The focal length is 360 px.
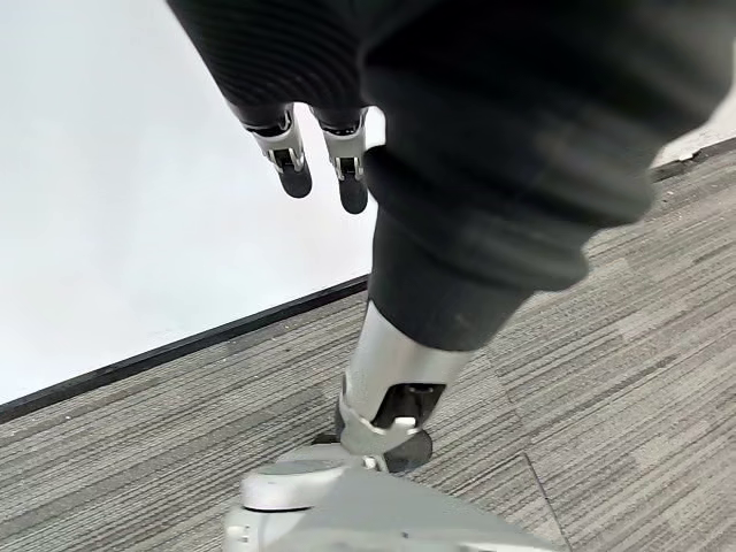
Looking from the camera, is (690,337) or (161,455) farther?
(690,337)

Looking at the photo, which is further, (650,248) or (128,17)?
(650,248)

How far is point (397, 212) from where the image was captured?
0.065 metres

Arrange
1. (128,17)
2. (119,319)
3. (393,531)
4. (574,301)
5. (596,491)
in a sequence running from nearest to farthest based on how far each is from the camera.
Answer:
(393,531), (128,17), (119,319), (596,491), (574,301)

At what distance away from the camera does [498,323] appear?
0.258 ft

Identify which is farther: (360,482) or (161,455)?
(161,455)

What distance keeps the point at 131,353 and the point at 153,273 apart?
183 mm

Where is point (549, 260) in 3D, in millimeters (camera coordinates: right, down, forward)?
(31, -6, 65)

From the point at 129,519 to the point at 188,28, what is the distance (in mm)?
590

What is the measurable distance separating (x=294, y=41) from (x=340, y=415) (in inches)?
3.98

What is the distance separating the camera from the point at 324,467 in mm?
190

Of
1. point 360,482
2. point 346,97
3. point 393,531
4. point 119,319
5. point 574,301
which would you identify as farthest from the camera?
point 574,301

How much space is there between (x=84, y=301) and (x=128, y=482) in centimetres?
24.9

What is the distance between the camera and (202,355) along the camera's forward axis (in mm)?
537

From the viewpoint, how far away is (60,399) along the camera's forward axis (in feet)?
1.627

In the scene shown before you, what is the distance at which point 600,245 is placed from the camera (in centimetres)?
70.2

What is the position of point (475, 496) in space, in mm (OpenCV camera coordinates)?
(145, 294, 525)

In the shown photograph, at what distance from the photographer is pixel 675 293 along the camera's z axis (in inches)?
27.28

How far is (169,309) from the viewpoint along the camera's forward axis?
1.544ft

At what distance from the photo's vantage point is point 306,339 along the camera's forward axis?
0.565 m

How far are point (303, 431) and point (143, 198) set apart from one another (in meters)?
0.361

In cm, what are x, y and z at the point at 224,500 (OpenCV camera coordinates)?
(-20.1, 27.5, 48.2)

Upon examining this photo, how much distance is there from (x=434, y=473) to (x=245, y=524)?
1.362 ft
